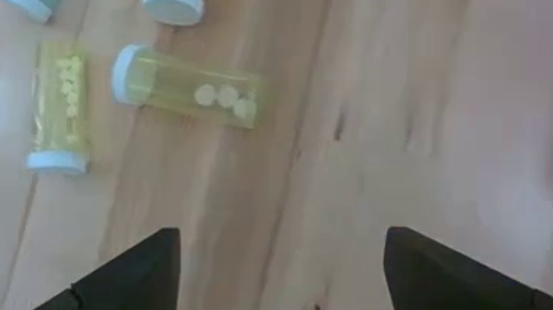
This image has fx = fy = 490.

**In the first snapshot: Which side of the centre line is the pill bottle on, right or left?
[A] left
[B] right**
A

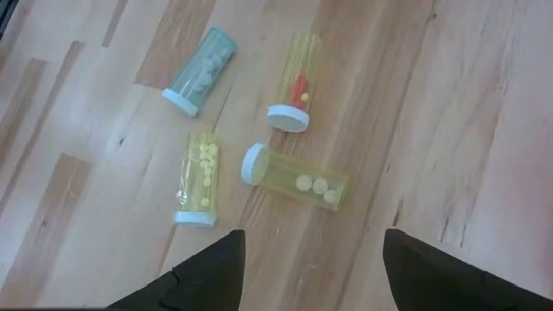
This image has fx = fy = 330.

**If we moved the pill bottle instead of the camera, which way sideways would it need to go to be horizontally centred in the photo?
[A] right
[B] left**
A

